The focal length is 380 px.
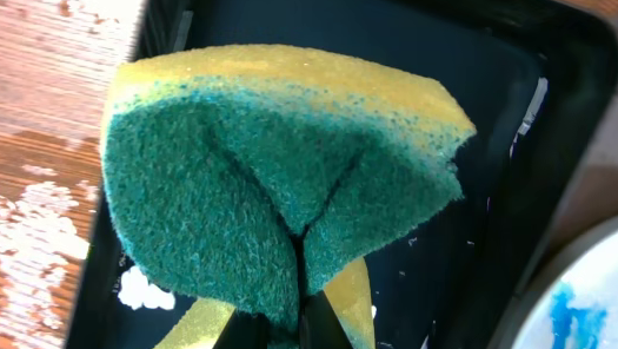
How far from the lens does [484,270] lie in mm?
190

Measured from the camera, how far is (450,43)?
0.18m

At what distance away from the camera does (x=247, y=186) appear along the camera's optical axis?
0.238 ft

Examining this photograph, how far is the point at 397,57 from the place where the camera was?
0.599 ft

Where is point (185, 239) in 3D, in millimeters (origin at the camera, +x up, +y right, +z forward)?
(-13, -24, 72)

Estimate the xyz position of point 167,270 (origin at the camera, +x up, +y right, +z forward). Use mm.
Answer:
(-19, -28, 73)

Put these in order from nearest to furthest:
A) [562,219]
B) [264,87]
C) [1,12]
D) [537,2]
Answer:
[264,87]
[537,2]
[1,12]
[562,219]

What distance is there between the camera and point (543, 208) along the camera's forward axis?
16.8 centimetres

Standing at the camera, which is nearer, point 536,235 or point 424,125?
point 424,125

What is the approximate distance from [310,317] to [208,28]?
149 mm

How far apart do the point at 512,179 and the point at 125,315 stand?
8.43 inches

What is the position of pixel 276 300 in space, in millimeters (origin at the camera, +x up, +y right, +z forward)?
(-26, -7, 78)

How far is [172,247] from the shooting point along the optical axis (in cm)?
7.2

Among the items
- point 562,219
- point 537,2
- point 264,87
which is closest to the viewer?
point 264,87

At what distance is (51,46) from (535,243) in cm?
24.2

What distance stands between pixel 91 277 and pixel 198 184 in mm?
137

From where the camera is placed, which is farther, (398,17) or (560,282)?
(560,282)

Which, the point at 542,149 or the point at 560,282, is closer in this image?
the point at 542,149

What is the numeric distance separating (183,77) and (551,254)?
0.717ft

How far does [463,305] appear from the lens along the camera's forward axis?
19.7 centimetres

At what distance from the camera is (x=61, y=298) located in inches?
8.21

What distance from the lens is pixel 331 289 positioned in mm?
94

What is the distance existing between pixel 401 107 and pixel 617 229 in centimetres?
20.6
